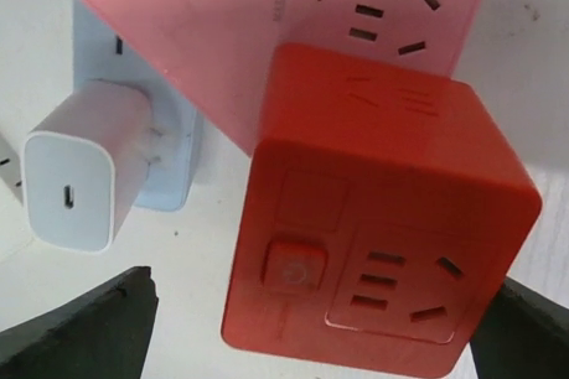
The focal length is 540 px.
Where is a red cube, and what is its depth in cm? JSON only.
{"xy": [382, 227], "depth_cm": 10.9}
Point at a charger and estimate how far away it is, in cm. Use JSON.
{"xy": [84, 165], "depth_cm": 15.6}
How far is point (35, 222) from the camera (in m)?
0.168
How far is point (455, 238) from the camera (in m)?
0.110
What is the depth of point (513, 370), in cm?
11.2
